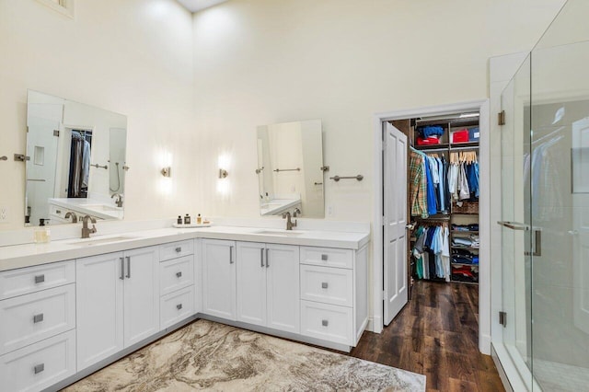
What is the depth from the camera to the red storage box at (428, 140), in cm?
512.1
